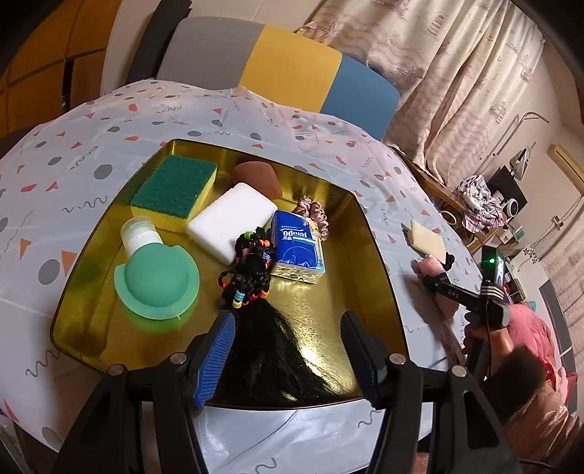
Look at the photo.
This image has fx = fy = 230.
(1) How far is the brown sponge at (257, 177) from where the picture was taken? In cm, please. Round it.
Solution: 27 centimeters
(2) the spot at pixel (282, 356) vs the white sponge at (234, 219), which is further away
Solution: the white sponge at (234, 219)
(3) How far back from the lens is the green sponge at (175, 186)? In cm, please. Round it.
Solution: 21 centimeters
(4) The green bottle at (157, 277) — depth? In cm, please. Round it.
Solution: 15 centimeters
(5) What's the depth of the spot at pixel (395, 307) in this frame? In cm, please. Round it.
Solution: 20 centimeters
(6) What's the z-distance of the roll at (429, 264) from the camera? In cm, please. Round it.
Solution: 36 centimeters
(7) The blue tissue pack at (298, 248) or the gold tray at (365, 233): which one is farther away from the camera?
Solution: the gold tray
